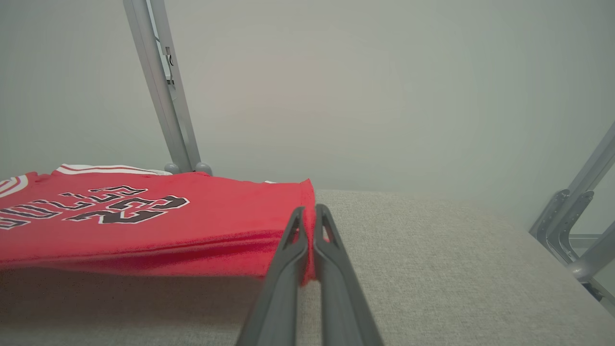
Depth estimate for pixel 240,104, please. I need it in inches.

Approximately 20 in.

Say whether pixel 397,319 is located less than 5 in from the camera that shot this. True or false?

False

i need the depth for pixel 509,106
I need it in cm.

46 cm from the camera.

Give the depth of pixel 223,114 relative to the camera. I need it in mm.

It's roughly 515 mm from the lens.

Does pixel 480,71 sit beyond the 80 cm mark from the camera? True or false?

False

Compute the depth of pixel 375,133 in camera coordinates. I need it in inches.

20 in from the camera.

